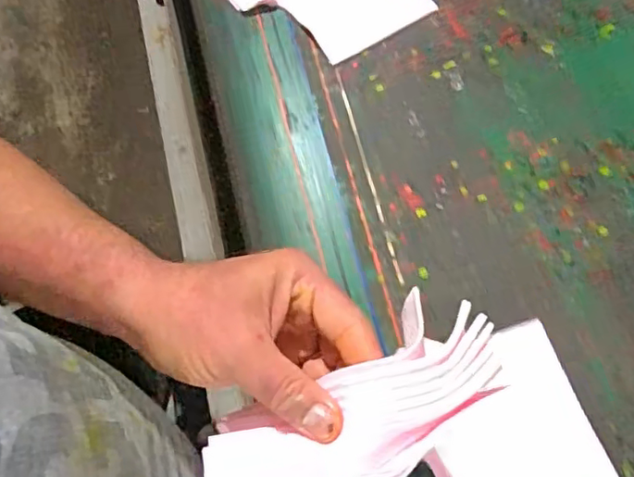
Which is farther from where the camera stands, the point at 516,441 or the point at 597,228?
the point at 597,228

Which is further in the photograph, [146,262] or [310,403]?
[146,262]

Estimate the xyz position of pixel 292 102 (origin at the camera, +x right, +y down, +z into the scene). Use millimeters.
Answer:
(-24, -132, 562)

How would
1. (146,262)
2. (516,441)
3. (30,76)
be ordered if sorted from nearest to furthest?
(146,262)
(516,441)
(30,76)

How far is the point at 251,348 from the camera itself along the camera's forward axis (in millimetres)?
280

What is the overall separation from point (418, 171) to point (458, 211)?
51 mm

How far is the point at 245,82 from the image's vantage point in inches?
22.48

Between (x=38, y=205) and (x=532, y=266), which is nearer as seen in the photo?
(x=38, y=205)

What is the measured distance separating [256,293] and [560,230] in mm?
339

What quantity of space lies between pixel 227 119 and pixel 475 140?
0.236m

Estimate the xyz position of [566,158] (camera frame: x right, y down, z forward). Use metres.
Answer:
(0.226, -0.073, 0.545)

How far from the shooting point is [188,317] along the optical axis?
0.927 ft

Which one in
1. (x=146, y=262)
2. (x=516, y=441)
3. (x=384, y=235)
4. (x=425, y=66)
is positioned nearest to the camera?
(x=146, y=262)

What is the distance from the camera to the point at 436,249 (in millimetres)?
521

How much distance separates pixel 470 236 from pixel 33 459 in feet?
1.264

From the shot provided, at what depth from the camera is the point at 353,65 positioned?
1.886 ft

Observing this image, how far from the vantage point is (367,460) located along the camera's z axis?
0.902ft

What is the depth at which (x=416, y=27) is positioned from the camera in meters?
0.583

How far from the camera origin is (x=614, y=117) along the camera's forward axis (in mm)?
558

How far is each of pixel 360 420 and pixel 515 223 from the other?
30.9 centimetres

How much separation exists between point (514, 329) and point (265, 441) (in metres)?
0.276

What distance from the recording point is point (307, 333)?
0.314 metres

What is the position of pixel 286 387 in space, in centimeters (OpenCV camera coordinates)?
(-1.5, 7.1, 27.7)
